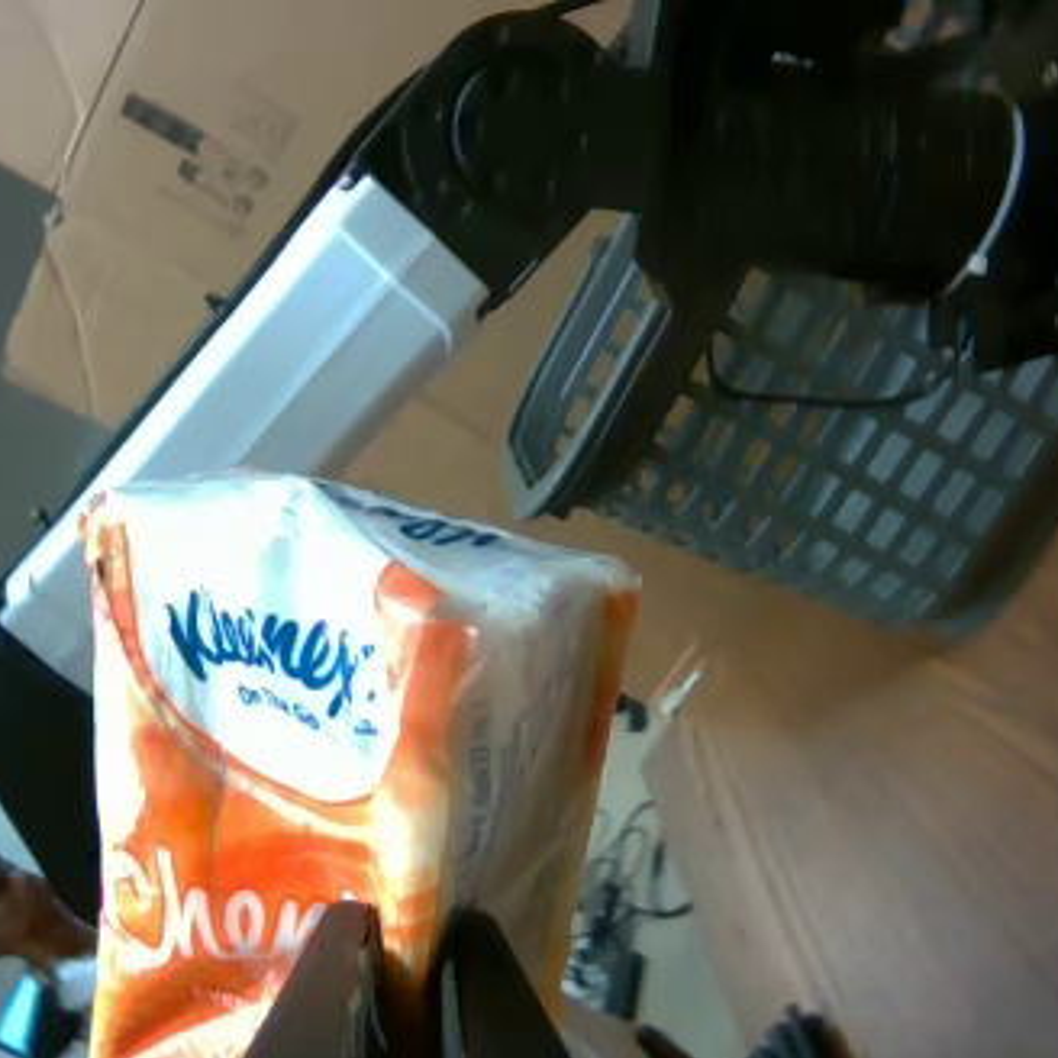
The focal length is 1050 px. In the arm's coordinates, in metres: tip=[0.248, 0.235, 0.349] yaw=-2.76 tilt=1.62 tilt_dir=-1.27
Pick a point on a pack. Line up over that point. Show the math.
Pack: pixel (340, 775)
Where the gripper would land: (424, 960)
Gap right in the picture ≈ 0.012 m, after correcting for the viewing angle (in raw pixels, the point is left of the landing spot)
Gap up in the picture ≈ 0.003 m
Picture right, in the arm's axes = (cos(yaw), sin(yaw)) = (cos(-2.76), sin(-2.76)) = (-0.928, -0.372)
Picture up, in the arm's axes = (-sin(yaw), cos(yaw)) = (0.372, -0.928)
Move = gap right × picture right + gap up × picture up = 0.012 × (-0.928, -0.372) + 0.003 × (0.372, -0.928) = (-0.010, -0.007) m
Goal = tip + move = (0.248, 0.235) + (-0.010, -0.007) = (0.238, 0.228) m
Length of the move = √((-0.010)² + (-0.007)²) = 0.012 m
Lined up to begin with (within 0.02 m)? 0.012 < 0.02, so yes
